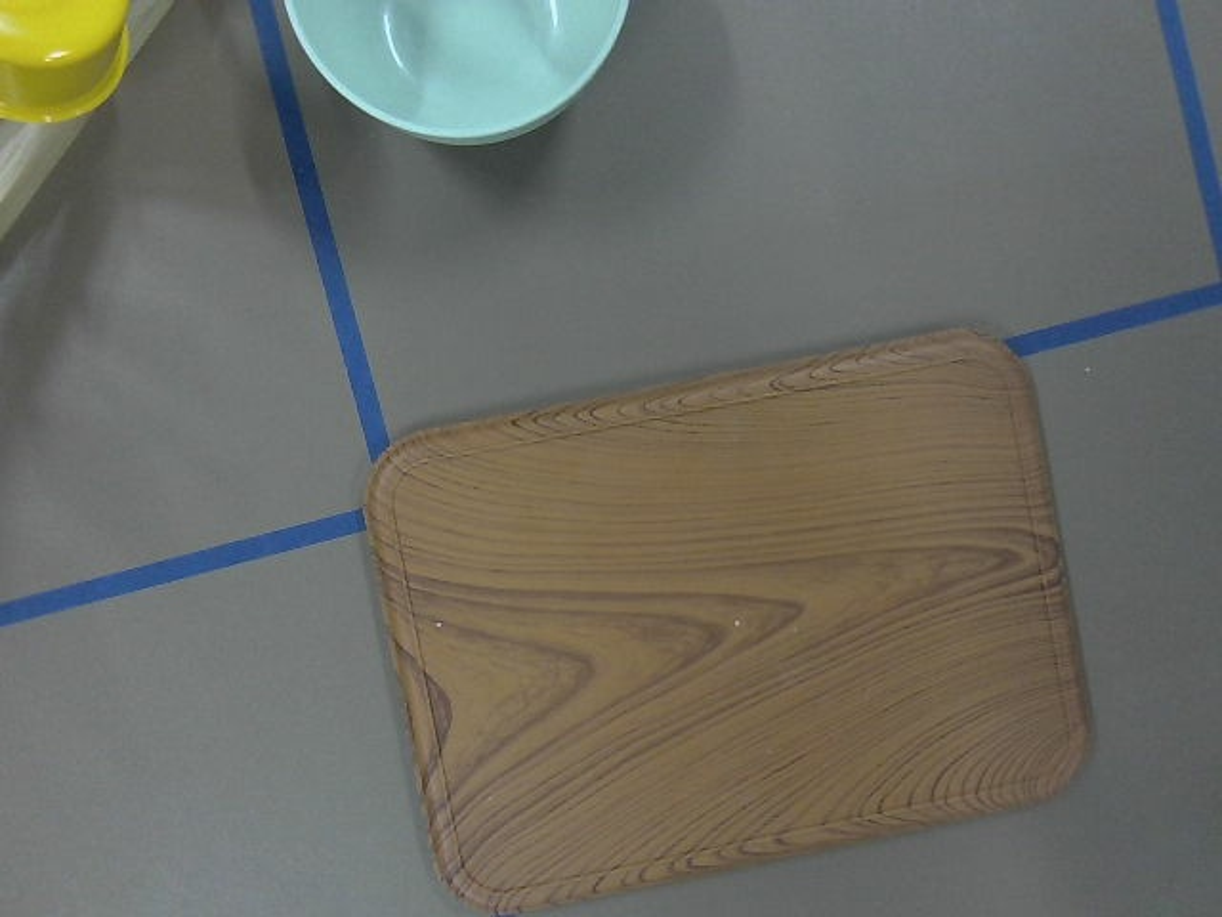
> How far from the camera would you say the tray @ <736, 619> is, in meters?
0.387
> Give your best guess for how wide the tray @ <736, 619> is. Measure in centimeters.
29.8
